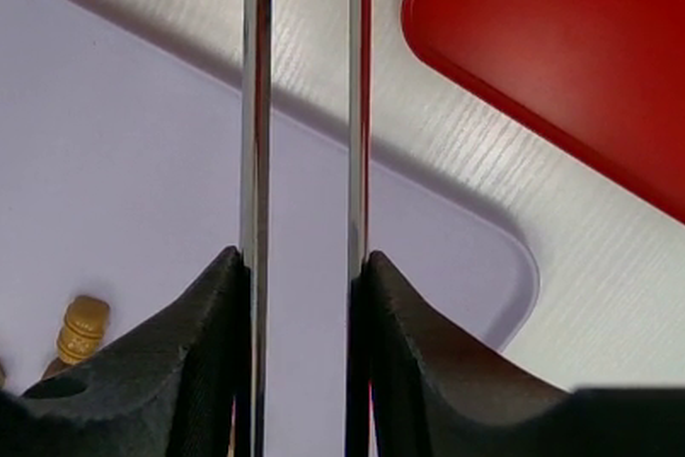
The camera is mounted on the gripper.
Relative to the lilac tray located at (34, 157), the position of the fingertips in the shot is lower.
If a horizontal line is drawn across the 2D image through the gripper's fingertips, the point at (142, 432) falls below it.
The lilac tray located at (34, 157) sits 19.6 cm from the gripper's fingertips.
